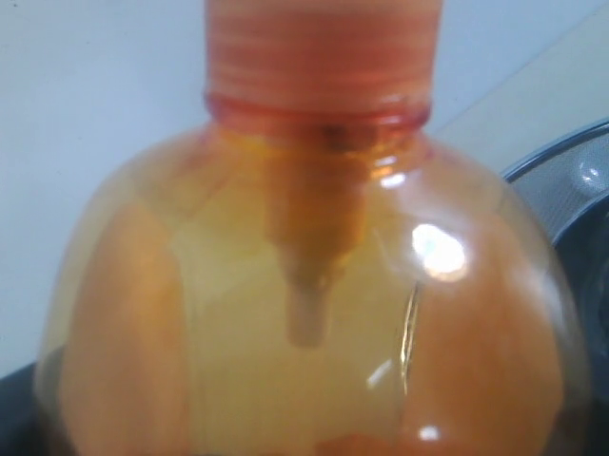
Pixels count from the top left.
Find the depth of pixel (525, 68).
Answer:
436 mm
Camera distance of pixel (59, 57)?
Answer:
311 mm
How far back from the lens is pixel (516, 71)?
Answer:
452 mm
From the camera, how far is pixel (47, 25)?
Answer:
301 mm
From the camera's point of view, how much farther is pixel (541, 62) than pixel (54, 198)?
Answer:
86 mm
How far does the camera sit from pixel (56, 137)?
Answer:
329 mm
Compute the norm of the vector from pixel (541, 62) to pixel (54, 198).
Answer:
426 mm
